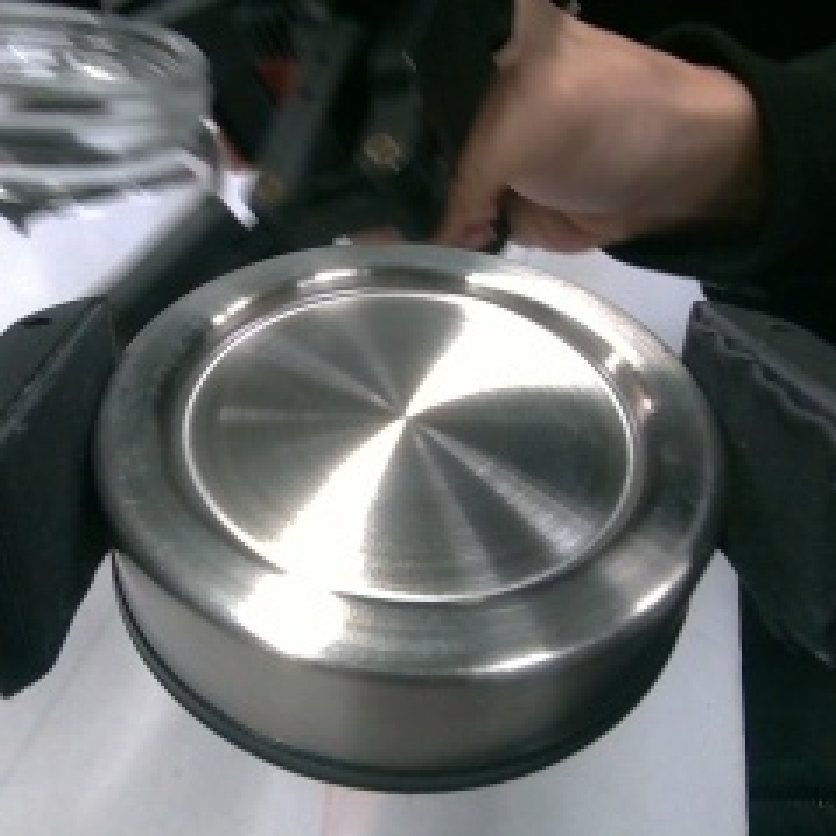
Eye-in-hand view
In reality, the round steel lid near <407, 452> is 7 cm wide.
Relative to the camera, the round steel lid near <407, 452> sits at a depth of 9 cm.
